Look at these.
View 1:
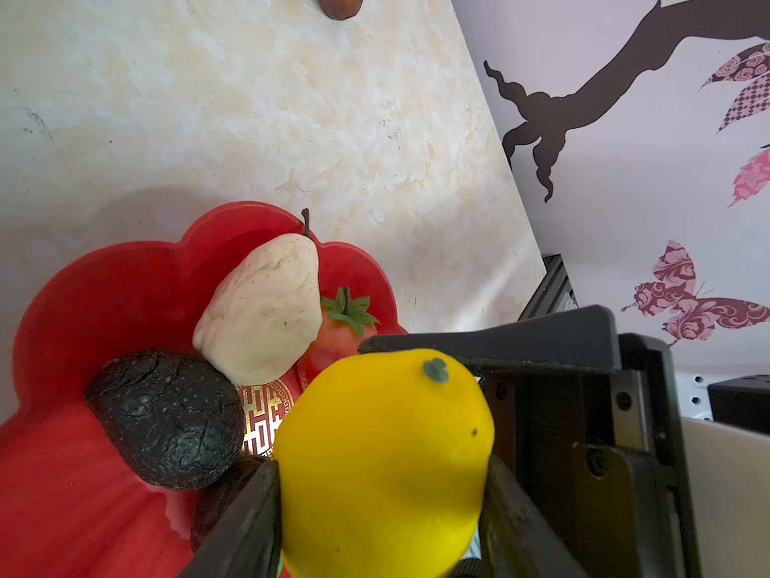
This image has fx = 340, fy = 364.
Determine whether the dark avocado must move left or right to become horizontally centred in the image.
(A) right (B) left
(A)
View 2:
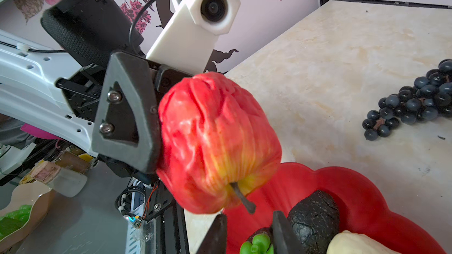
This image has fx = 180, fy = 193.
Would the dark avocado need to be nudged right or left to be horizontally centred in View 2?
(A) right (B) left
(B)
